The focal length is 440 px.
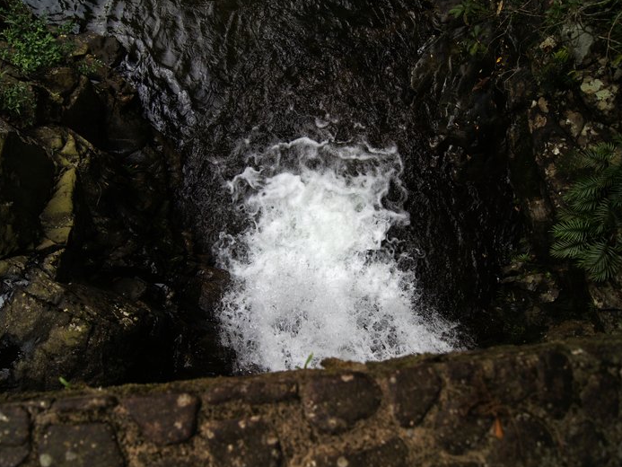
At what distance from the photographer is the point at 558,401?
93.1 inches

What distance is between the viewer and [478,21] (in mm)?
5658

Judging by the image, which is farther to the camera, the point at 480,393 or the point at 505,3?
the point at 505,3

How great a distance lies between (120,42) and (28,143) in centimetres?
300

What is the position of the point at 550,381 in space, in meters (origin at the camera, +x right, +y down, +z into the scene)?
(1.31, 0.81, 2.39)

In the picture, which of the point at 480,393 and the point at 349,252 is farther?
the point at 349,252

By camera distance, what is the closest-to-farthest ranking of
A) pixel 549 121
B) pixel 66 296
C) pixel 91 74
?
pixel 66 296 → pixel 549 121 → pixel 91 74

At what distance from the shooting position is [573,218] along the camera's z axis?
4783 millimetres

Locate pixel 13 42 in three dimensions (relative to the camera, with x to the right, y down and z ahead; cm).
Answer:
(-367, -235, 536)

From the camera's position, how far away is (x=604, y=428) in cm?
234

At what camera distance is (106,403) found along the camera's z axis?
234 centimetres

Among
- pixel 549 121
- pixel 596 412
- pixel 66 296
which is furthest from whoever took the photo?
pixel 549 121

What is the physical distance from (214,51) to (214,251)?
10.1ft

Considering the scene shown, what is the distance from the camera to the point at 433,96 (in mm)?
6127

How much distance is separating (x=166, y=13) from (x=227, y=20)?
1.01 meters

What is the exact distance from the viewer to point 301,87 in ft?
20.9

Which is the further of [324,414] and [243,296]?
[243,296]

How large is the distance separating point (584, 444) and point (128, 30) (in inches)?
297

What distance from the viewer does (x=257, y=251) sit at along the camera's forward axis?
19.1ft

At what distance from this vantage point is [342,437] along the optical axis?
2340 millimetres

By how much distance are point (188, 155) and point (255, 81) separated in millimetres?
1485

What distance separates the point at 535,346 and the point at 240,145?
15.6 feet

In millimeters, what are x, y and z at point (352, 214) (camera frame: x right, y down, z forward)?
(555, -259, 5866)
